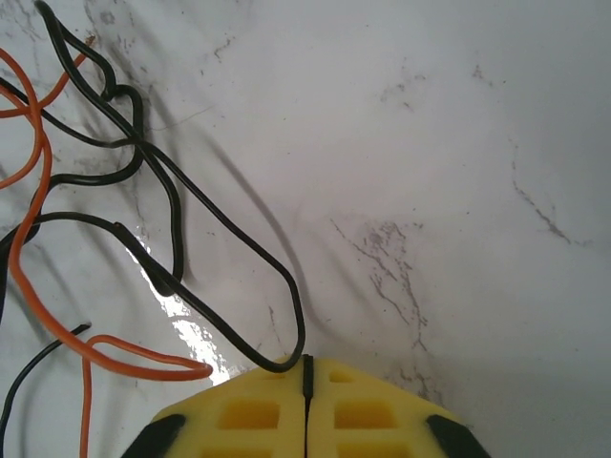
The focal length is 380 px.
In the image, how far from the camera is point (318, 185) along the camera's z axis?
0.330 feet

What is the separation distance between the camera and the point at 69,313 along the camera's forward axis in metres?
0.112

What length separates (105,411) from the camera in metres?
0.107

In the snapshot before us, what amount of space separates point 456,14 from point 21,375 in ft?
0.518

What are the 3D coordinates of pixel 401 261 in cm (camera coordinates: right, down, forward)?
(2.4, 0.8, 9.5)

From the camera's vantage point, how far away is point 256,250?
102 millimetres

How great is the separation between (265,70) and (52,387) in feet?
0.368

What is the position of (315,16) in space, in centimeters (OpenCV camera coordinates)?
(0.3, -6.0, 10.5)

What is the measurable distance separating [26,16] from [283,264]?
12.1cm

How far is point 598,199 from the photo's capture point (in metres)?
0.088

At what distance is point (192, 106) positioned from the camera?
0.360 ft

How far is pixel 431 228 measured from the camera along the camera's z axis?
0.309 ft

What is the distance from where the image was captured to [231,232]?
10.4cm

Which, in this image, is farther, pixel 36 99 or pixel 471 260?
pixel 36 99

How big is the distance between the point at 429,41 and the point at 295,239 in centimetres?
6.3
